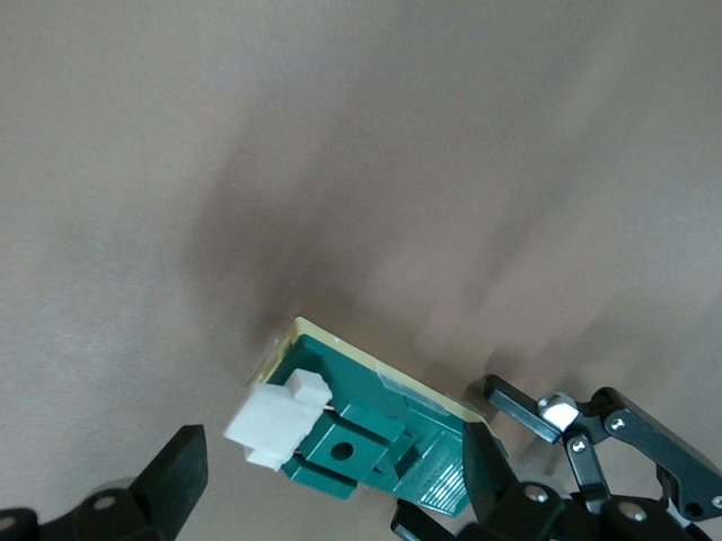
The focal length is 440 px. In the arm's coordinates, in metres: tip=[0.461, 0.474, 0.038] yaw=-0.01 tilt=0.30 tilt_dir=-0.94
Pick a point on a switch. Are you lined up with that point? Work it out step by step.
Switch: pixel (378, 445)
Where the gripper would land: (334, 431)
Gap right in the picture ≈ 0.017 m
Gap up in the picture ≈ -0.009 m
Picture right, in the arm's axes = (cos(yaw), sin(yaw)) = (cos(-0.01), sin(-0.01)) = (1.000, -0.010)
Picture up, in the arm's axes = (-sin(yaw), cos(yaw)) = (0.010, 1.000)
Move = gap right × picture right + gap up × picture up = 0.017 × (1.000, -0.010) + (-0.009) × (0.010, 1.000) = (0.017, -0.009) m
Target = tip + move = (0.461, 0.474) + (0.017, -0.009) = (0.478, 0.465) m
Length of the move = √(0.017² + (-0.009)²) = 0.019 m
Lined up (within 0.02 m)? 0.019 < 0.02, so yes
